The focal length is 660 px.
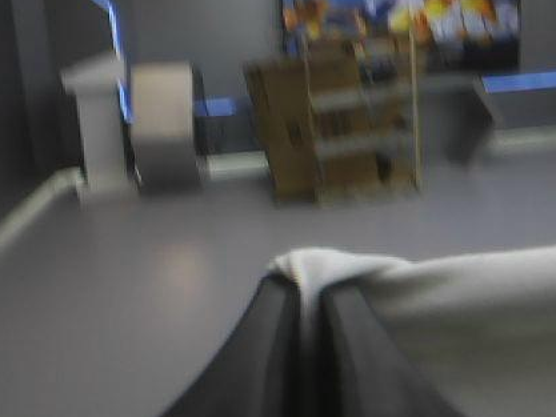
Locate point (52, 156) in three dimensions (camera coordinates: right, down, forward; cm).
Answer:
(-174.5, -41.1, 520.8)

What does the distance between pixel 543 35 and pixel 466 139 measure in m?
0.96

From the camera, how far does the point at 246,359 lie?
0.09 meters

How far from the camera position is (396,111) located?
13.840ft

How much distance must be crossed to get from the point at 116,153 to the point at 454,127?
2.46m

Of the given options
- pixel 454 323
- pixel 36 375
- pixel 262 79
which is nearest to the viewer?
pixel 454 323

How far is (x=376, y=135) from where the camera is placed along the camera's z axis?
4.21 metres

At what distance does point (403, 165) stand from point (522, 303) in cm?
431.1

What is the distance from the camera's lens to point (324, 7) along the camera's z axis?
465.6 cm

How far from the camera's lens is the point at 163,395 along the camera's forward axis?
2.22 meters

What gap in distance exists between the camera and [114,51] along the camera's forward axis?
484.1cm

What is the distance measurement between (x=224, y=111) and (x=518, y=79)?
2.22 meters

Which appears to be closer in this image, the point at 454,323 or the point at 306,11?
the point at 454,323

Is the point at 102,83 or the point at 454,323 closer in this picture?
the point at 454,323

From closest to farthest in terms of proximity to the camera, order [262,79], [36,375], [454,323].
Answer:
[454,323] < [36,375] < [262,79]

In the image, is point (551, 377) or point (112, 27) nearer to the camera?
point (551, 377)

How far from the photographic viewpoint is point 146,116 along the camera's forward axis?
423.5cm

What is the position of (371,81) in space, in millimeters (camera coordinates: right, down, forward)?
(600, -816, 4167)

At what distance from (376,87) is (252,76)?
2.761ft

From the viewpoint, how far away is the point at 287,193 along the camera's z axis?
4079 millimetres

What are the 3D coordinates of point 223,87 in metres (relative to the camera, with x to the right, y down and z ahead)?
(-0.403, -0.893, 4.803)

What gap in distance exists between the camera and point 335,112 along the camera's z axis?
4002mm
